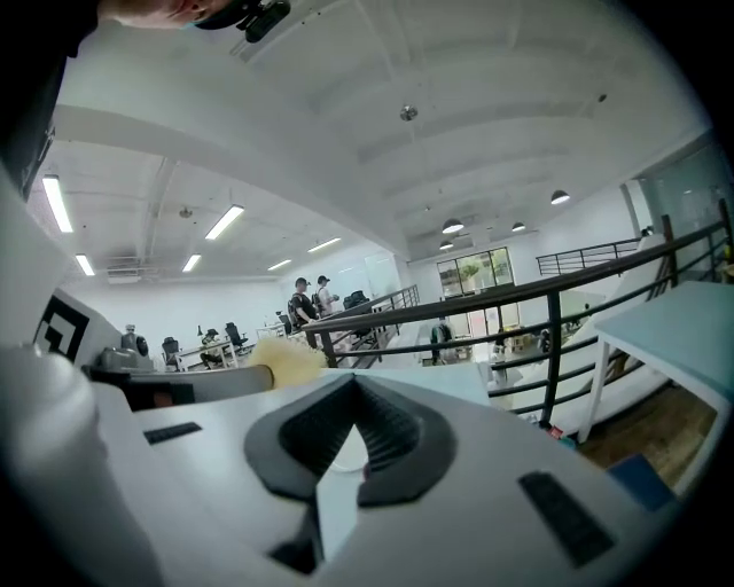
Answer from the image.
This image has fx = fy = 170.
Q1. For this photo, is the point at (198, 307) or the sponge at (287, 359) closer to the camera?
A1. the sponge at (287, 359)

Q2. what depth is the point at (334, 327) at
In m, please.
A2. 1.092m

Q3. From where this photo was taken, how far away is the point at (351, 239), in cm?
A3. 528.3cm

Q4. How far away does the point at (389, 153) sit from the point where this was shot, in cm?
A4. 261.8cm

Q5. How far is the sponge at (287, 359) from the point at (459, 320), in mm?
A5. 6490mm

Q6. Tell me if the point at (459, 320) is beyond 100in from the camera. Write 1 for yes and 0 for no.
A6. 1

